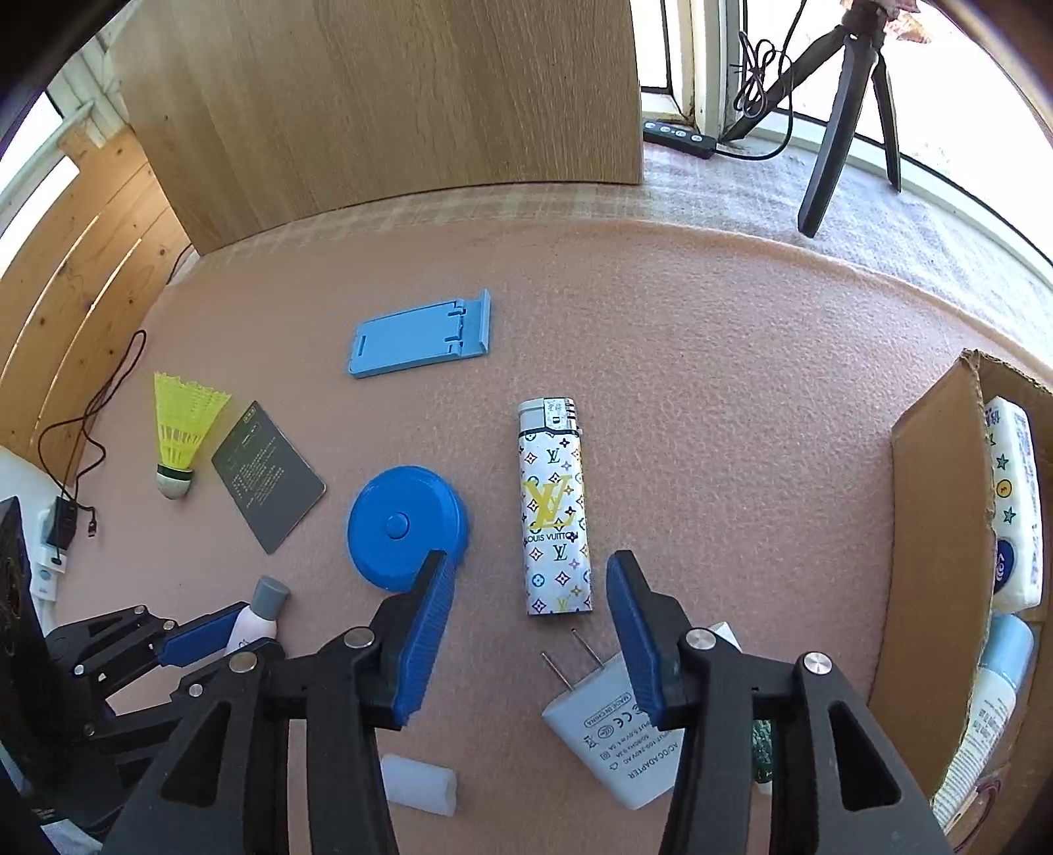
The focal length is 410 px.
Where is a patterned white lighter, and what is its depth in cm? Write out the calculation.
Location: (555, 507)
Opposite edges: (521, 508), (585, 504)
Apparent span = sqrt((585 - 521)^2 + (508 - 504)^2) = 64 px
Real span ≈ 2.3 cm
Distance = focal length * real span / apparent span = 410 * 2.3 / 64 = 14.7 cm
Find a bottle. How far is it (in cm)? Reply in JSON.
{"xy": [254, 629], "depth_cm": 14.2}
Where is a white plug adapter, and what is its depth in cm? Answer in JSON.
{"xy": [606, 731], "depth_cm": 9.9}
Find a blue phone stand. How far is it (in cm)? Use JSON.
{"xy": [422, 339], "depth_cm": 19.2}
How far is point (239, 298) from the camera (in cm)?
27.5
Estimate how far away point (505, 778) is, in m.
0.116
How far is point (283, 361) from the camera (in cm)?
22.0
